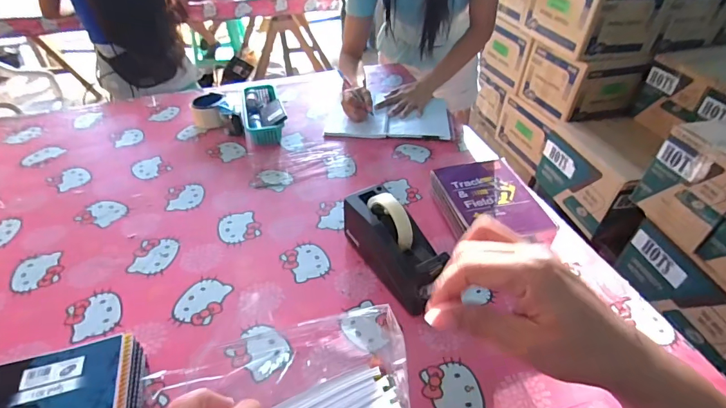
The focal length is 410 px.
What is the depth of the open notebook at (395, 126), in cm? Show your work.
Edges: (325, 123), (450, 123)
Actual size ≈ 32.0 cm
Size in pixels = 450 - 325 = 125 px
Distance from the camera = focal length * actual size / size in pixels = 410 * 32.0 / 125 = 105.0 cm
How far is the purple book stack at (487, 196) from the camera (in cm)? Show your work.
Edges: (431, 171), (554, 237)
Actual size ≈ 25.7 cm
Size in pixels = sqrt((554 - 431)^2 + (237 - 171)^2) = 140 px
Distance from the camera = focal length * actual size / size in pixels = 410 * 25.7 / 140 = 75.3 cm
